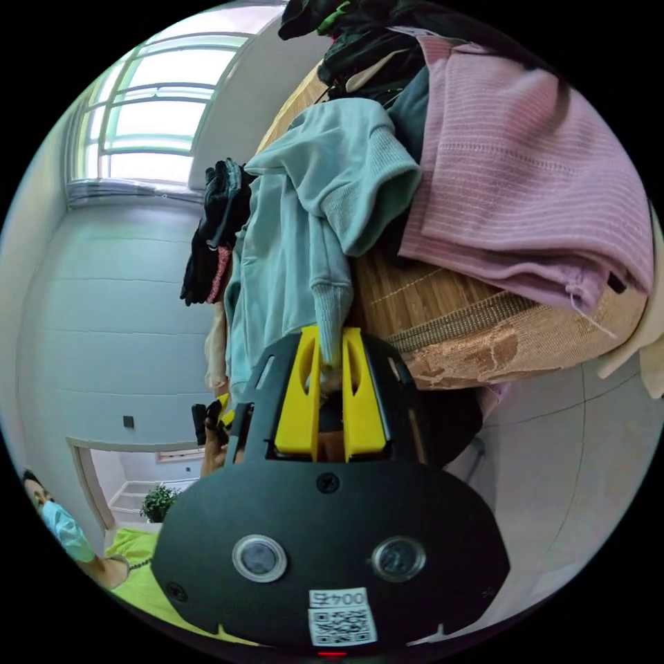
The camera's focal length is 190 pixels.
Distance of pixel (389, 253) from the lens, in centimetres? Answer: 13.0 cm.
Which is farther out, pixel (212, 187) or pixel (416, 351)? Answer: Pixel (212, 187).
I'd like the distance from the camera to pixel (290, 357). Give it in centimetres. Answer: 9.2 cm.
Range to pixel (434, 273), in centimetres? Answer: 11.0 cm.
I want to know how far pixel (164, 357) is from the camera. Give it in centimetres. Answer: 118.5 cm.
